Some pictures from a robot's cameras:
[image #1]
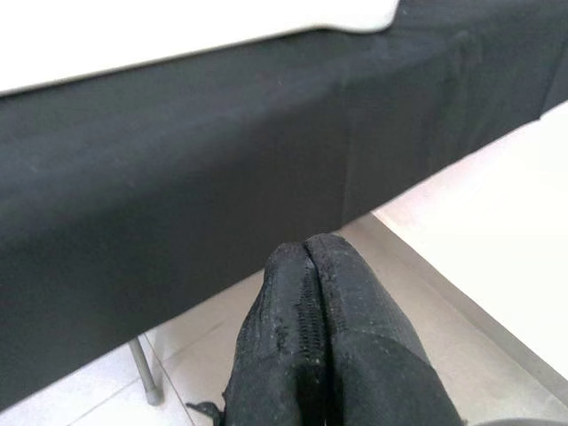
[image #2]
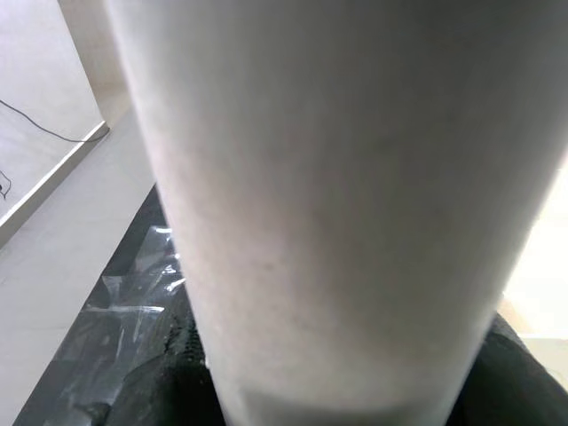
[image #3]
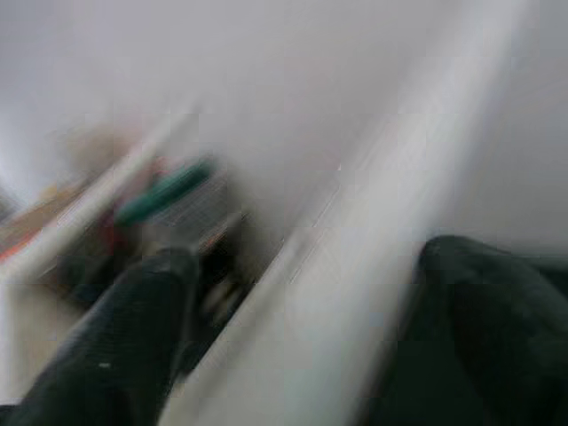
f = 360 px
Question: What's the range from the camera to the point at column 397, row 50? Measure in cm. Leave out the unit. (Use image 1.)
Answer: 28

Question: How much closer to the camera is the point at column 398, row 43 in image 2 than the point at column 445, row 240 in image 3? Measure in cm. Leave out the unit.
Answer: 5

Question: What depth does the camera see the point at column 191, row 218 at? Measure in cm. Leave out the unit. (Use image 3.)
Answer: 96

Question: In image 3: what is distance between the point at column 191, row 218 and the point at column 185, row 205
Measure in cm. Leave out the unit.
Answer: 4

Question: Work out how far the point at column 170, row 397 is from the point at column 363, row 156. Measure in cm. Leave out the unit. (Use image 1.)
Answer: 69

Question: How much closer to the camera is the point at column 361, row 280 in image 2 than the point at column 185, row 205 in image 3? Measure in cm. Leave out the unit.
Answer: 90

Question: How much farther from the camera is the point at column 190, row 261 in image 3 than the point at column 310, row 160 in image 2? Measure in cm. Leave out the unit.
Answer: 5

